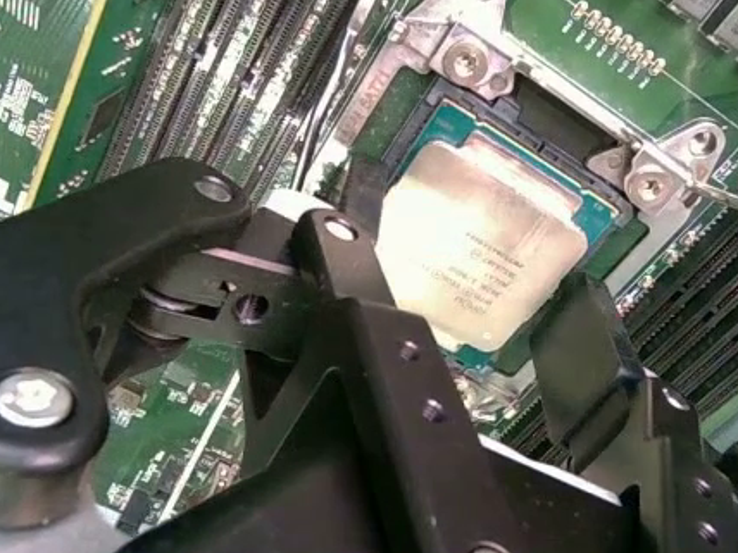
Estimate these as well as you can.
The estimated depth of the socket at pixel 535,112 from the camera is 0.14 metres.
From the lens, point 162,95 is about 0.14 metres away.
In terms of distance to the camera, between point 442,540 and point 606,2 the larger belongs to point 606,2.
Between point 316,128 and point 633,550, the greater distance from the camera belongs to point 316,128.
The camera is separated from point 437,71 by 0.13 metres.
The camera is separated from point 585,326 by 0.14 metres.
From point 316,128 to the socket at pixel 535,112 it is 0.05 metres.
